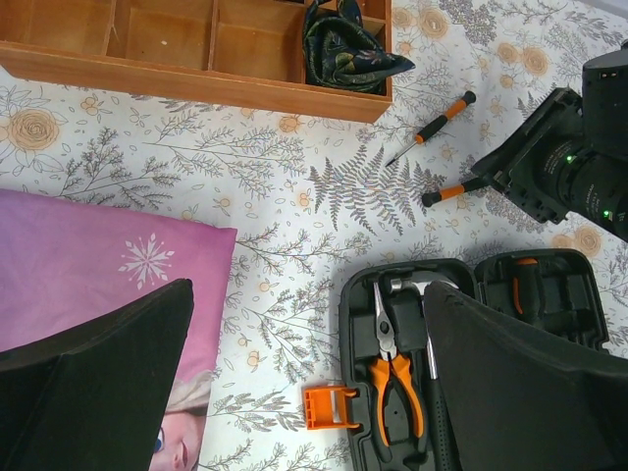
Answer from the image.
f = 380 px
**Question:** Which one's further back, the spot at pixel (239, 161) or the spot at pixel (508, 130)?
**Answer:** the spot at pixel (508, 130)

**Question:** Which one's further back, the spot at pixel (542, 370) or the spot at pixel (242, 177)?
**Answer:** the spot at pixel (242, 177)

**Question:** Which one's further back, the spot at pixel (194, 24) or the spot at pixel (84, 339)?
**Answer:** the spot at pixel (194, 24)

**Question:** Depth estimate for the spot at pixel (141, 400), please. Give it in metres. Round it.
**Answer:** approx. 0.11 metres

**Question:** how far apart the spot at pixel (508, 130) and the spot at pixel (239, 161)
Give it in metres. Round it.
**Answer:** approx. 0.33 metres

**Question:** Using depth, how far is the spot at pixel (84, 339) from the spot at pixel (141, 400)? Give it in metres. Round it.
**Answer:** approx. 0.03 metres

